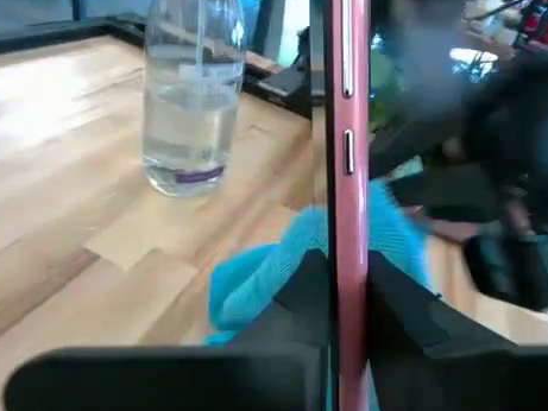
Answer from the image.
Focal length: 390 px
> The point at 337,214 — depth (cm)? Answer in JSON.
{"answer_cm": 8.6}
> Which of these is closer to the viewer: the point at 278,77 or the point at 245,208? Answer in JSON.
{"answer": "point at 245,208"}
> I want the depth gap: how far behind the point at 17,364 is the point at 265,202 (cm)? Answer in JSON.
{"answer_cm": 17.0}
> What is the direct line distance between the point at 32,139 and the point at 337,214 (cm)? Answer in JSON.
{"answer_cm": 41.5}
> Depth-wise, how much farther is the point at 32,139 than the point at 363,170 (cm)? Answer in JSON.
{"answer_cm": 32.2}
> distance from the point at 17,364 to the point at 278,77 (cm)? Answer in JSON.
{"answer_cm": 51.1}
